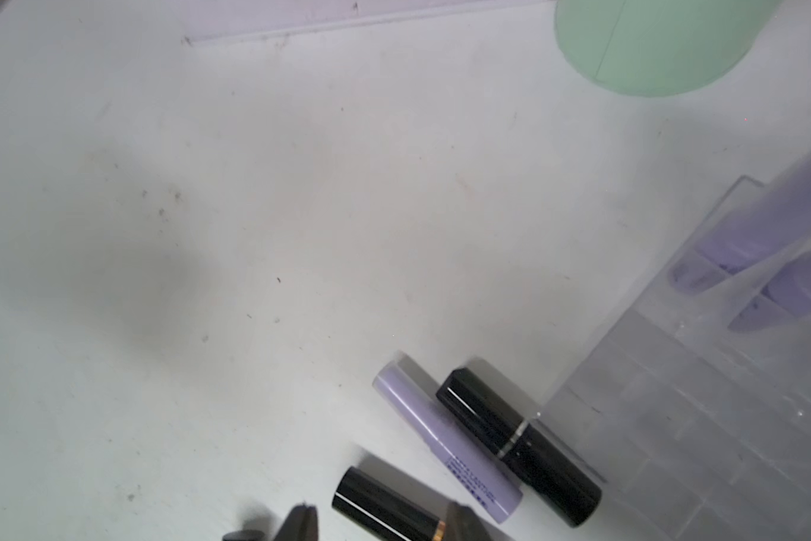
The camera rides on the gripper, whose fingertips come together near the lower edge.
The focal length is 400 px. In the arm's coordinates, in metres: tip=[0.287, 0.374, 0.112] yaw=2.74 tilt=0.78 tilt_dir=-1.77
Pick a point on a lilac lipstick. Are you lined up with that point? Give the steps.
Lilac lipstick: pixel (448, 450)
Where the gripper would land if lowered straight down: (420, 478)
Error right in the image ≈ 0.015 m
Error up in the image ≈ 0.013 m
Image right, in the arm's axes = (cos(yaw), sin(yaw)) = (cos(2.74), sin(2.74)) = (-0.920, 0.391)
Image up, in the arm's axes = (-sin(yaw), cos(yaw)) = (-0.391, -0.920)
Move = error right × image right + error up × image up = 0.015 × (-0.920, 0.391) + 0.013 × (-0.391, -0.920) = (-0.019, -0.006) m
Target = tip + move = (0.287, 0.374) + (-0.019, -0.006) = (0.268, 0.368) m
Length of the move = √((-0.019)² + (-0.006)²) = 0.01992 m
Lined up (within 0.02 m)? 0.01992 < 0.02, so yes
